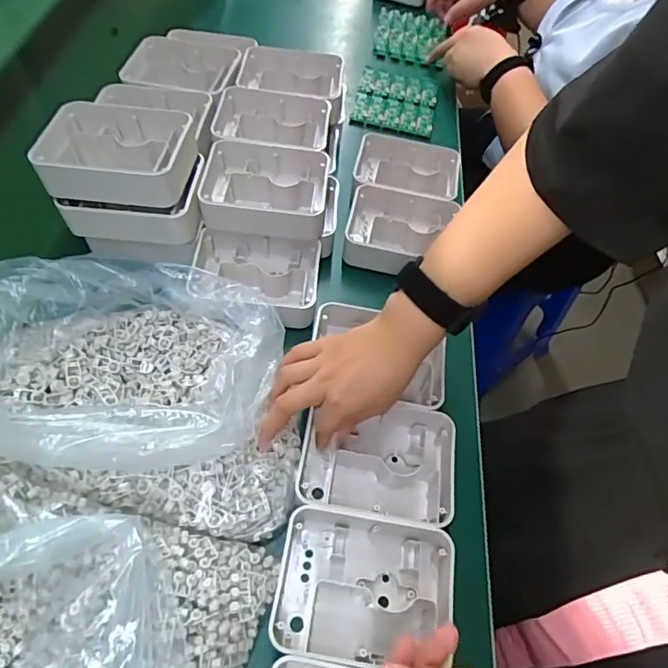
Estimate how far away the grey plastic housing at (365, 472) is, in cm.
43.4
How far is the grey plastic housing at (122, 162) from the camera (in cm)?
47.8
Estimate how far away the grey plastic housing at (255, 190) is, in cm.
52.8
